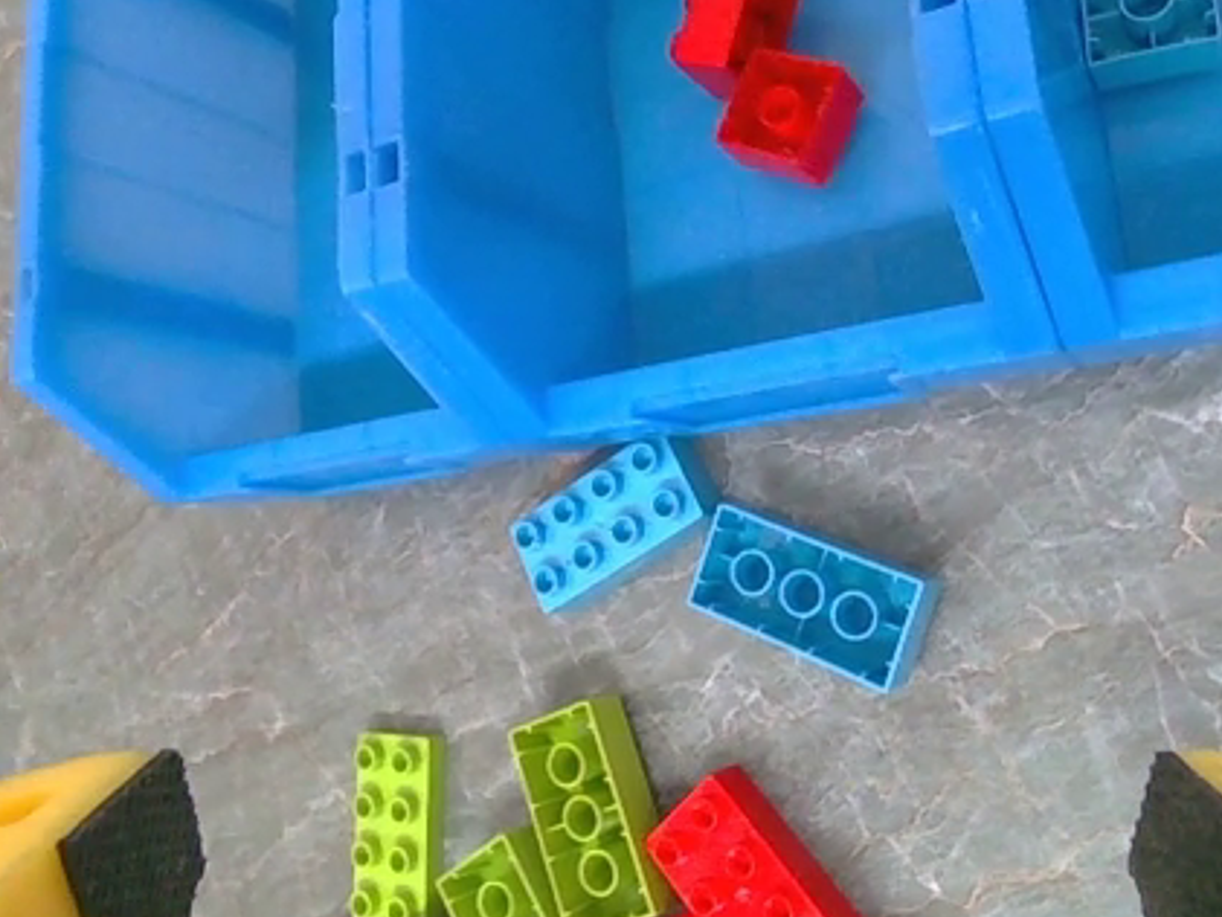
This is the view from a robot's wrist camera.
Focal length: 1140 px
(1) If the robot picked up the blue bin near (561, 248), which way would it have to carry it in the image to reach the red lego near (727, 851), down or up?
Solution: Down
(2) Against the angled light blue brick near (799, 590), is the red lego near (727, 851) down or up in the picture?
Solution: Down
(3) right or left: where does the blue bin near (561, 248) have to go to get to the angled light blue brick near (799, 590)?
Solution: Right
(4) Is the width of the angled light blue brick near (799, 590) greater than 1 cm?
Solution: Yep
